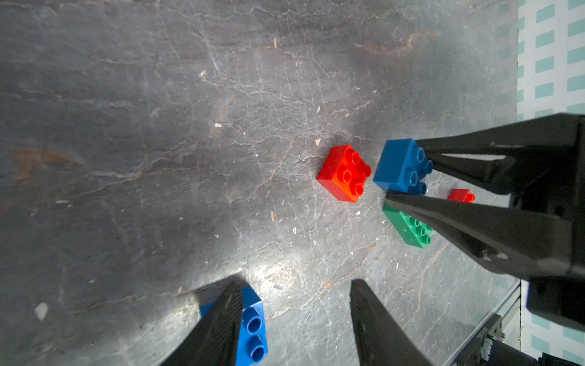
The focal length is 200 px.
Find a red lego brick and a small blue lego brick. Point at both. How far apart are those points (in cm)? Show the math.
Red lego brick: pixel (344, 174), depth ≈ 15.4 cm
Small blue lego brick: pixel (405, 165), depth ≈ 13.3 cm
Offset across the image ≈ 3.5 cm
Depth offset = 15.4 − 13.3 = 2.1 cm
Distance = √(offset across the image² + depth offset²) = √(3.5² + 2.1²) = 4.1 cm
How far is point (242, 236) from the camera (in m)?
0.132
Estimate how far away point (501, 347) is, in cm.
34.5
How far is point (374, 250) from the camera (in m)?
0.205
